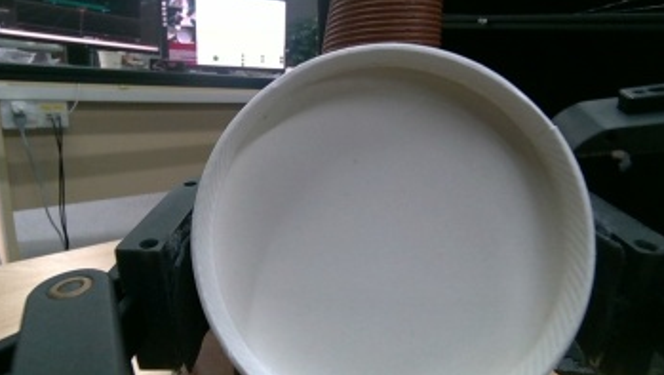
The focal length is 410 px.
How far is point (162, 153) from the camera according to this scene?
5.170ft

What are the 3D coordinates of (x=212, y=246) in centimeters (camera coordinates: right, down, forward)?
(-2.3, 1.1, 7.8)

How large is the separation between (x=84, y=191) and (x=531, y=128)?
5.285 feet

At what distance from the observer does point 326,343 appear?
0.078 meters

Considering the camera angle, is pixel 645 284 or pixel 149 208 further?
pixel 149 208

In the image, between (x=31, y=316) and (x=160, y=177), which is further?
(x=160, y=177)

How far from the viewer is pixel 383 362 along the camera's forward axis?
0.077 m

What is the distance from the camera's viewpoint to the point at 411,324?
3.08 inches

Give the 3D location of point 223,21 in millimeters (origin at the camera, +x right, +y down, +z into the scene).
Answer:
(-525, -801, 2003)

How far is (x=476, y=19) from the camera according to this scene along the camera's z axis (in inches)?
47.37

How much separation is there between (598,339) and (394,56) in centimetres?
6.7

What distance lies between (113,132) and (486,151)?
1.576 meters

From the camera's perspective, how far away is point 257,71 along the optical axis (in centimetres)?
215.6

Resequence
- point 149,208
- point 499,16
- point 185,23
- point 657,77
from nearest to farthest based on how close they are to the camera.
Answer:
point 657,77 < point 499,16 < point 185,23 < point 149,208

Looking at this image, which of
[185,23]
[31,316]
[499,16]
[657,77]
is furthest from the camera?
[185,23]

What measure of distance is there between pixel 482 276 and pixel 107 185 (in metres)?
1.617

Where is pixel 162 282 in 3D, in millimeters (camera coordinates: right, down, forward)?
(-30, 17, 72)

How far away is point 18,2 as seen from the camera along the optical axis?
1526 millimetres

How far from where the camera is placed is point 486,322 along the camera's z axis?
7.8 centimetres

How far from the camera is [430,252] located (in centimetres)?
8.0

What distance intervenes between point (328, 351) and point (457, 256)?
0.031 meters

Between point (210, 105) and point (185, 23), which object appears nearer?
point (210, 105)

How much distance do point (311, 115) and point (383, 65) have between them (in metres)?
0.017
